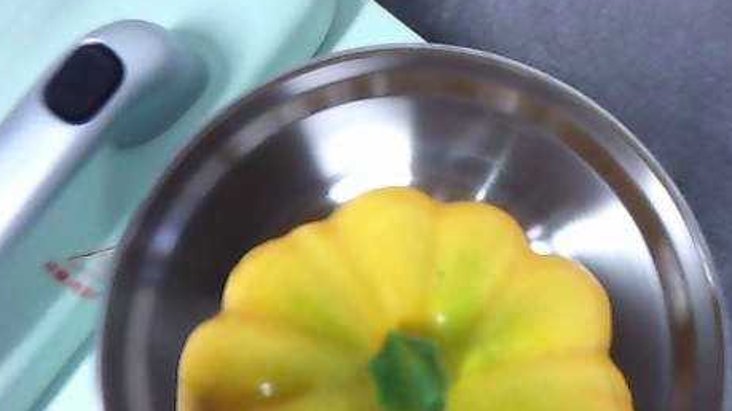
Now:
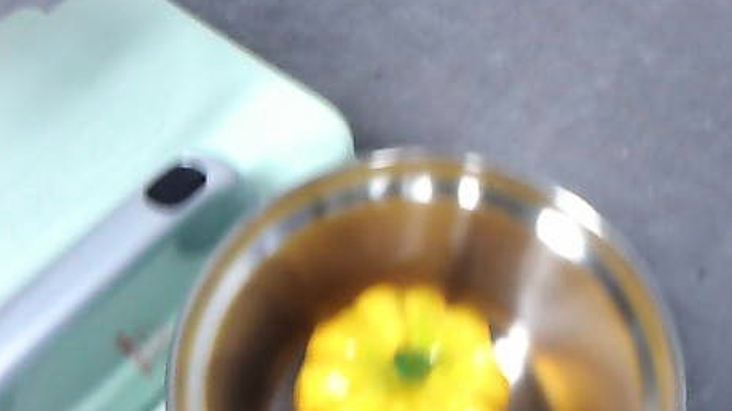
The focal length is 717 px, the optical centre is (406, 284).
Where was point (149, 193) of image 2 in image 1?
[47, 98]
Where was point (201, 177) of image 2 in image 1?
[116, 63]
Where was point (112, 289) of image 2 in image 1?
[23, 229]
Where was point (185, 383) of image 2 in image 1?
[125, 380]
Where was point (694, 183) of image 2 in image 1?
out of view
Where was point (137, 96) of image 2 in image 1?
out of view
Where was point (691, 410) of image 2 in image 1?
[720, 281]
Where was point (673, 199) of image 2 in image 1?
out of view
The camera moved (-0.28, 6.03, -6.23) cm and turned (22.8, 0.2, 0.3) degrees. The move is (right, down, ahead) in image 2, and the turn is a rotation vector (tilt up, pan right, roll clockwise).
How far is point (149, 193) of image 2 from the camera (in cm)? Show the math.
In image 1: (47, 98)
Lens distortion: small
Without the rotation = (47, 98) rotated by (-22.8, -0.2, -0.3) degrees = (51, 390)
Parallax in y = 390 - 193 = 197 px
Pixels from centre = 390 - 284 = 106 px
Depth = (focal length · move down - pixels from centre · move ahead) / parallax = (717 · 6.03 - 106 · (-6.23)) / 197 = (4323.51 - (-660.38)) / 197 = 4983.89 / 197 = 25.3 cm
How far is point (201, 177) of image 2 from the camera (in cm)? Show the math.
In image 1: (116, 63)
Lens distortion: small
Without the rotation = (116, 63) rotated by (-22.8, -0.2, -0.3) degrees = (124, 357)
Parallax in y = 357 - 177 = 180 px
Pixels from centre = 357 - 284 = 73 px
Depth = (focal length · move down - pixels from centre · move ahead) / parallax = (717 · 6.03 - 73 · (-6.23)) / 180 = (4323.51 - (-454.79)) / 180 = 4778.3 / 180 = 26.5 cm
